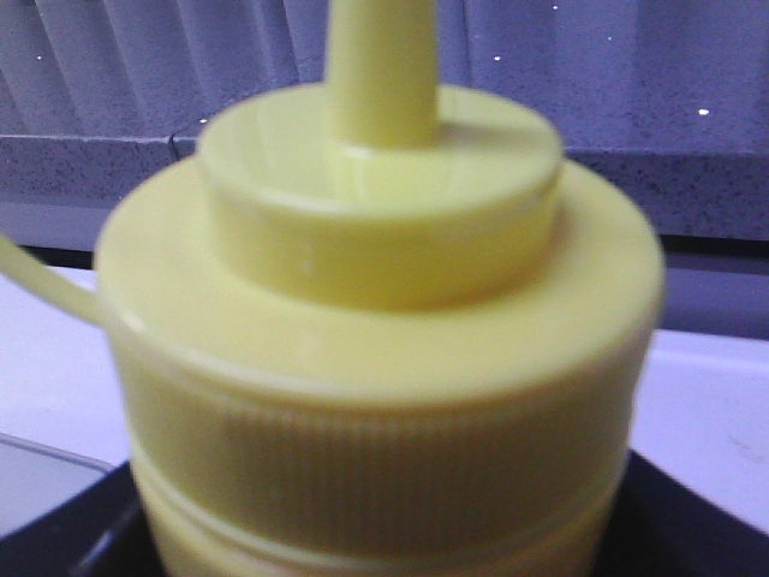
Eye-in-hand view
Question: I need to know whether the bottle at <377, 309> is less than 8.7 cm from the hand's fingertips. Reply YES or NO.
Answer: YES

